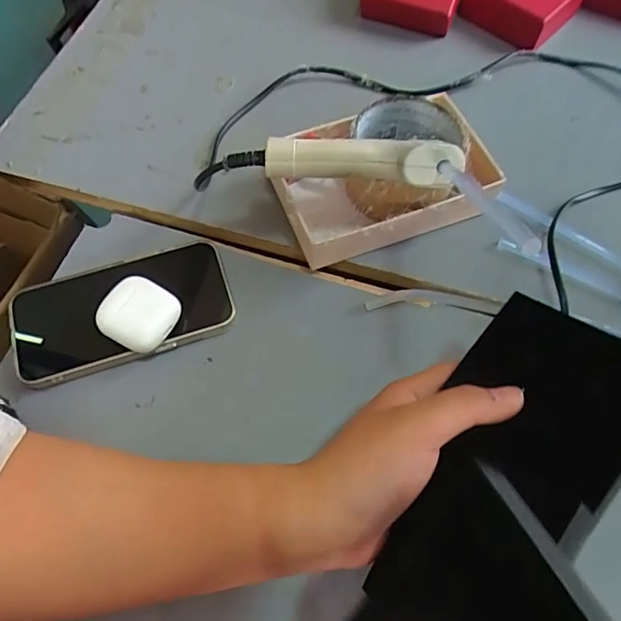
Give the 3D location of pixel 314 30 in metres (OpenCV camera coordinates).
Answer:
(0.005, -0.295, 0.529)

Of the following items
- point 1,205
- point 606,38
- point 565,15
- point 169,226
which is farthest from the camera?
point 1,205

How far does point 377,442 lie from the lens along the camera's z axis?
0.228m

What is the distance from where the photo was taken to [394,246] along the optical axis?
38.1 centimetres

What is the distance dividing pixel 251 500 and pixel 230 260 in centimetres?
19.8

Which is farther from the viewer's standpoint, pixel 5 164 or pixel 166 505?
pixel 5 164

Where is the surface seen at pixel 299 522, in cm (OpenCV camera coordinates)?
(-0.5, 9.7, 22.9)

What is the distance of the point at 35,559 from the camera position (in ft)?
0.763

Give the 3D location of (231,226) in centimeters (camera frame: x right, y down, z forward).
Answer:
(-6.1, -6.5, 38.8)

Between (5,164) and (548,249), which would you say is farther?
(5,164)

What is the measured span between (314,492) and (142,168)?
1.024ft

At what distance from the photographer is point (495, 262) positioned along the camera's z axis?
0.387 metres

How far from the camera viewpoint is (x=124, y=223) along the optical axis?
1.310ft

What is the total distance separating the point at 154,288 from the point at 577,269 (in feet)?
0.995

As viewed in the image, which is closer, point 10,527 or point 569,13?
point 10,527

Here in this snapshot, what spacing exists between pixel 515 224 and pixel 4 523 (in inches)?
14.43

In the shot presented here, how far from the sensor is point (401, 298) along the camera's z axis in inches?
14.34

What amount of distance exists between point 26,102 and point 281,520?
0.420 meters

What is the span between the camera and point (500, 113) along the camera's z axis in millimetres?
447

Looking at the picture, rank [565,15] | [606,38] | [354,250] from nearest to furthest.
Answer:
[354,250] → [565,15] → [606,38]

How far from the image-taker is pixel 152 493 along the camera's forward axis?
247 millimetres

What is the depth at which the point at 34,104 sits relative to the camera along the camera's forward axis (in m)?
0.440

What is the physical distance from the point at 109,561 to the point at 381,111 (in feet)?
1.107
